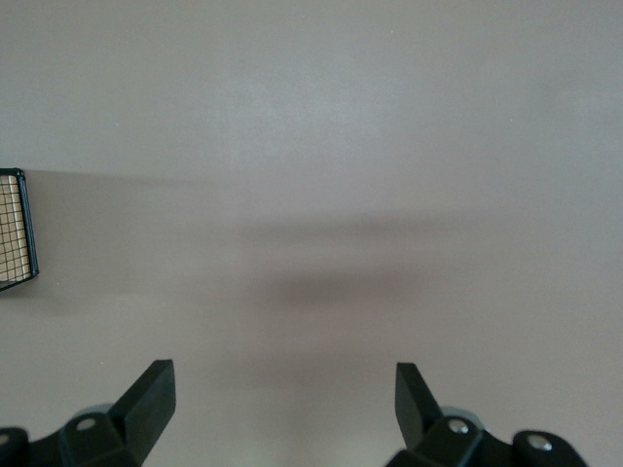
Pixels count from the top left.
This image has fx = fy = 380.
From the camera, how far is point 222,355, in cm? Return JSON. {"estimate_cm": 57.5}
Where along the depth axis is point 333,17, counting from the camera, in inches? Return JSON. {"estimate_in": 19.2}
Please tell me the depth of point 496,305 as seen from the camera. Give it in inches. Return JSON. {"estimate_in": 22.0}
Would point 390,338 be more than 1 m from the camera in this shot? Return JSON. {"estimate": false}
